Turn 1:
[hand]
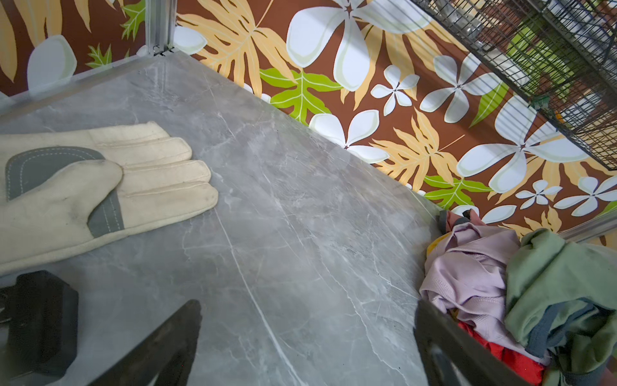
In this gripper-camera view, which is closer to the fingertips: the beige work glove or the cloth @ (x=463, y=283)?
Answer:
the beige work glove
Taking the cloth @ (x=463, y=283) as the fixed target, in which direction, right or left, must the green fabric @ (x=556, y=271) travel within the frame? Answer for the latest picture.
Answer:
left
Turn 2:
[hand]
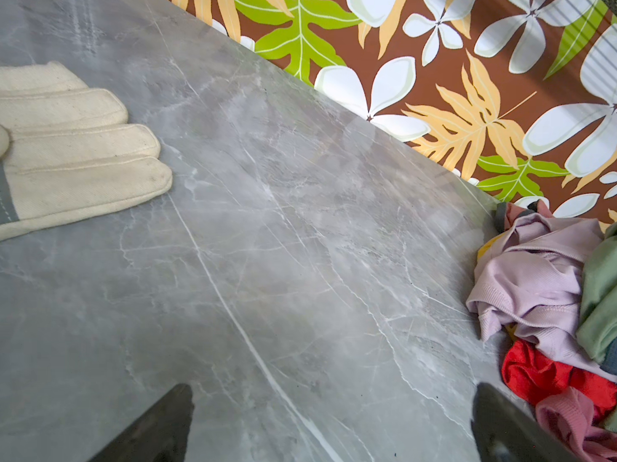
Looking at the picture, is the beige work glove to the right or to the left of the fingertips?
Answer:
left
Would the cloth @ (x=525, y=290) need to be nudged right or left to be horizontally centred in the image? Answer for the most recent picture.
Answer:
left
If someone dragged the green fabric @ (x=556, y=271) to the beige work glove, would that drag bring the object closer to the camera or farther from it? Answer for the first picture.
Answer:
closer
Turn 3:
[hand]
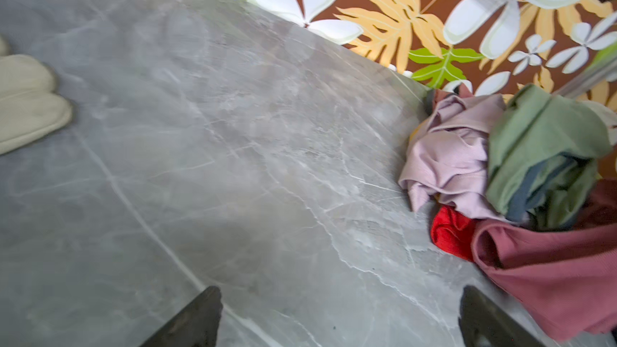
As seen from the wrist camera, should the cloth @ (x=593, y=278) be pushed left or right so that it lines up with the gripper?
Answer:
left
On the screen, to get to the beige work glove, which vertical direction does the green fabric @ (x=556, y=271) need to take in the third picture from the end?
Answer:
up
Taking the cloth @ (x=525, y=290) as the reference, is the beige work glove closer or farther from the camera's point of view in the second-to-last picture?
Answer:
closer
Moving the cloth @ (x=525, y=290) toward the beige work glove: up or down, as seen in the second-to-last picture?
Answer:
up
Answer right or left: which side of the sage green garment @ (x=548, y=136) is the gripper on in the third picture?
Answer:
left
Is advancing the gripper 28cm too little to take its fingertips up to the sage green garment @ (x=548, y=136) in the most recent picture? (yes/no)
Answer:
no
